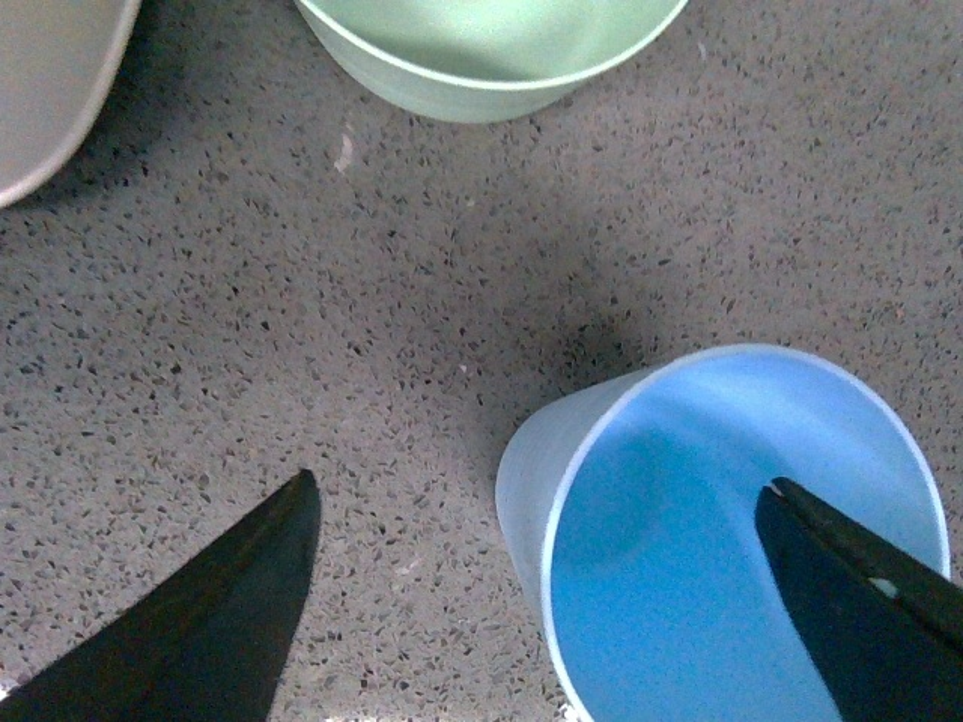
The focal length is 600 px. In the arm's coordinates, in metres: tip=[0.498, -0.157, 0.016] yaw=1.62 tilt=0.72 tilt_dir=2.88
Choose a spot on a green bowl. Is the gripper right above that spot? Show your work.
Green bowl: pixel (462, 60)
Where the gripper would land: (533, 495)
Offset right in the picture: about 0.001 m
Offset up in the picture: about 0.126 m
Picture right, in the arm's axes = (cos(yaw), sin(yaw)) = (cos(1.62), sin(1.62)) = (-0.049, 0.999)
Picture up, in the arm's axes = (-sin(yaw), cos(yaw)) = (-0.999, -0.049)
Move = offset right * picture right + offset up * picture up = 0.001 * (-0.049, 0.999) + 0.126 * (-0.999, -0.049) = (-0.126, -0.005) m
Target = tip + move = (0.498, -0.157) + (-0.126, -0.005) = (0.372, -0.162) m
Distance to move = sqrt((-0.126)^2 + (-0.005)^2) = 0.126 m
Lined up (within 0.02 m)? 0.126 >= 0.02, so no
